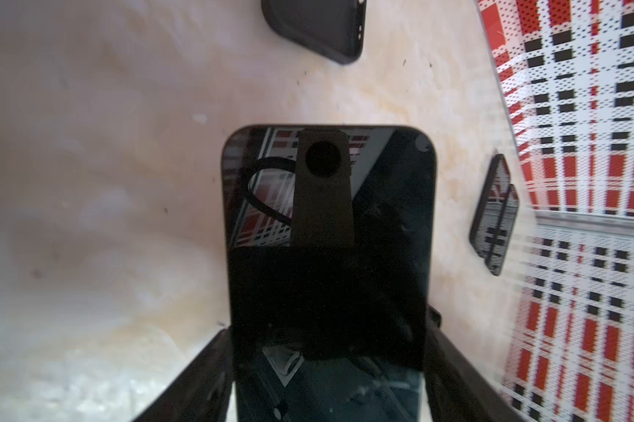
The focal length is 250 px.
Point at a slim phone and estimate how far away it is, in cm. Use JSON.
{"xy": [502, 234], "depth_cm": 44.4}
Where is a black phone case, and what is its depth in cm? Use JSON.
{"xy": [315, 15], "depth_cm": 15.9}
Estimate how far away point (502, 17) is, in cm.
37.3
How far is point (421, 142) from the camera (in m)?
0.08
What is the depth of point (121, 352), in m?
0.11
